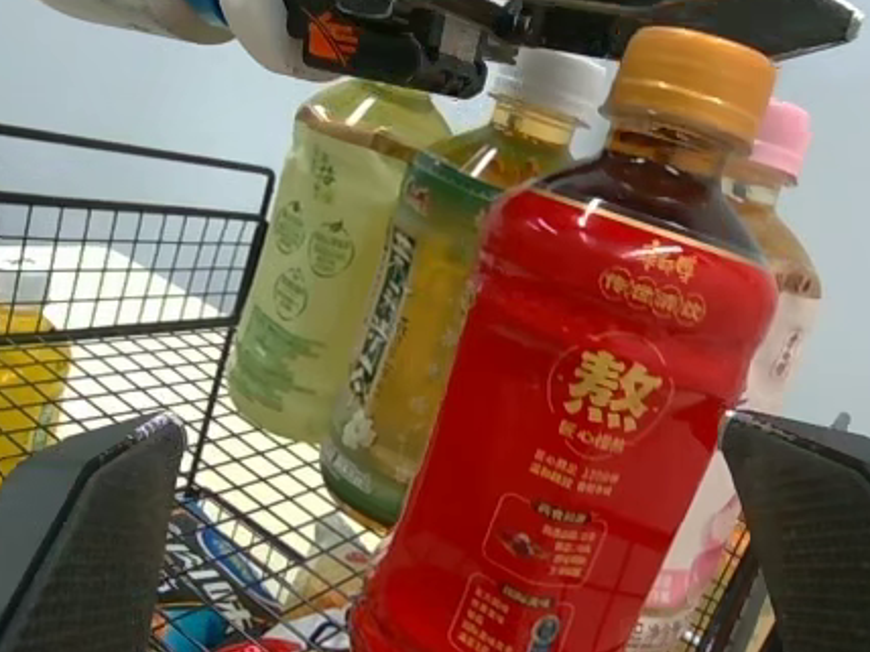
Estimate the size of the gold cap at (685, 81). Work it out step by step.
Actual size: about 2.4 cm
Edge pixels: (620, 65), (766, 101)
Size in the image = sqrt((766 - 620)^2 + (101 - 65)^2) = 150 px
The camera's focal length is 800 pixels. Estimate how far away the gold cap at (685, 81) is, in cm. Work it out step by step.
Depth = focal length * actual size / size in the image = 800 * 2.4 / 150 = 12.8 cm
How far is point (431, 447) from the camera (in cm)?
15.7
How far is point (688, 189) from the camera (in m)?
0.136
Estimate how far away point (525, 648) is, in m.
0.151
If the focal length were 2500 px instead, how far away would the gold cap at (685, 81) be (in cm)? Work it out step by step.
Depth = focal length * actual size / size in the image = 2500 * 2.4 / 150 = 40.0 cm
